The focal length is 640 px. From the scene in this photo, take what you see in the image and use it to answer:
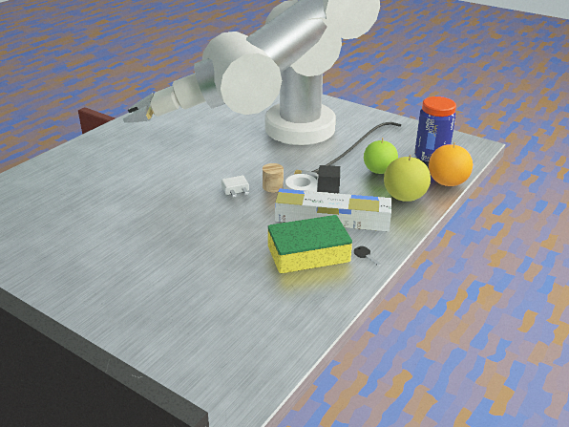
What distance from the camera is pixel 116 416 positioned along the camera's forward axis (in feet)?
2.099

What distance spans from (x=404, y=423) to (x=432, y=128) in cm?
101.2

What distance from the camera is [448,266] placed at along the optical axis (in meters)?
2.431

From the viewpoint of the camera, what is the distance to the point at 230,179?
3.686ft

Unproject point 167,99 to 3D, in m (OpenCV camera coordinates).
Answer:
(-0.203, -0.198, 1.116)

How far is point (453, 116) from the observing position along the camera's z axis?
3.808ft

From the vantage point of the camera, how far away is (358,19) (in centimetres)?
116.9

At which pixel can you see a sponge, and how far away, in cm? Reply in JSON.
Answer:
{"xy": [308, 244], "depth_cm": 92.7}

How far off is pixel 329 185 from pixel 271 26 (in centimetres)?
29.9

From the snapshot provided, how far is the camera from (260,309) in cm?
86.9

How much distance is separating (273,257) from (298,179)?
0.707 feet

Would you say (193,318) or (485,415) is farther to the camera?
(485,415)

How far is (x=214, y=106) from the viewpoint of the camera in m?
1.133

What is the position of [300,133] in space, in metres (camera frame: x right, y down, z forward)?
(0.031, -0.156, 1.244)

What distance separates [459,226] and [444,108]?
5.197ft

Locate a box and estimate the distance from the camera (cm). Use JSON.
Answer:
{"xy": [334, 204], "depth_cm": 101.8}

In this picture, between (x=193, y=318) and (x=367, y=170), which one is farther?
(x=367, y=170)

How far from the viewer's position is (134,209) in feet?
3.513

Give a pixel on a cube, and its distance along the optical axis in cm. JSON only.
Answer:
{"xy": [328, 179], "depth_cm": 109.5}

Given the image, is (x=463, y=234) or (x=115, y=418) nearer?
(x=115, y=418)
